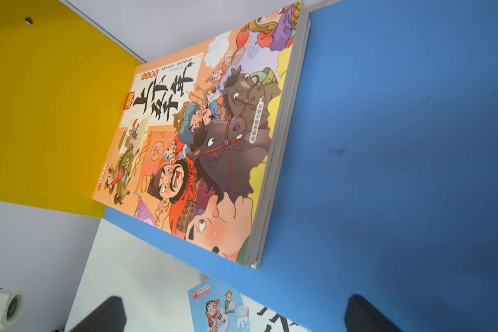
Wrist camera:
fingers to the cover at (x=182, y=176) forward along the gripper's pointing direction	4 in.
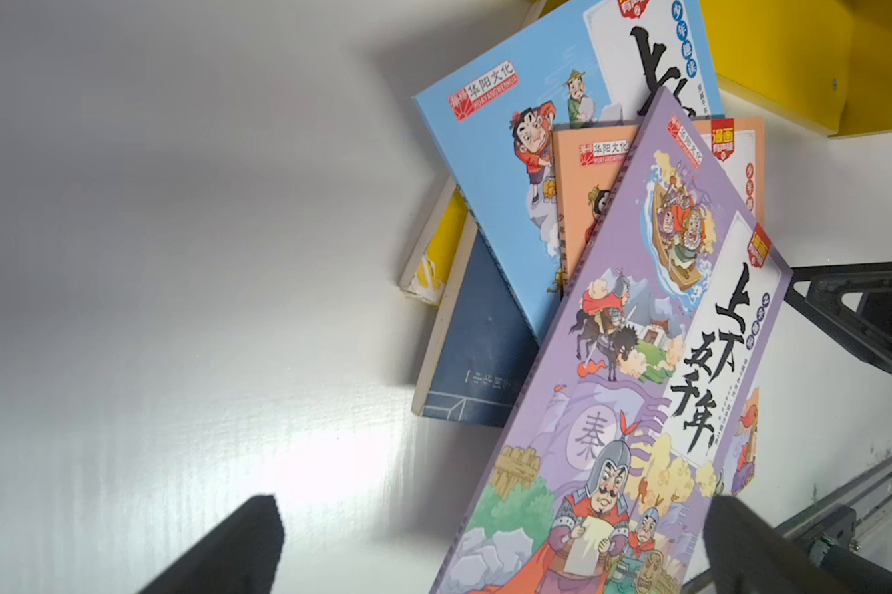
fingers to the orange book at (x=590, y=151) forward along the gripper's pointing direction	5 in.
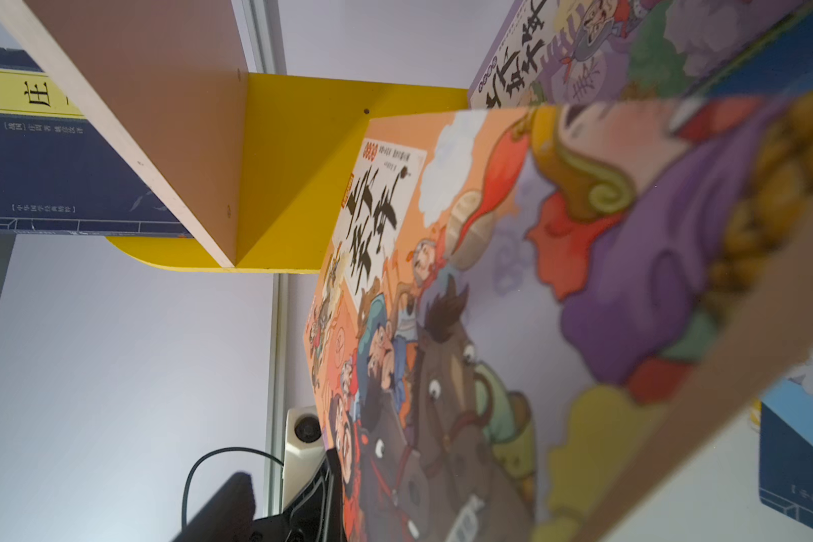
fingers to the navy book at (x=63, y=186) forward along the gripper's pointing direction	9 in.
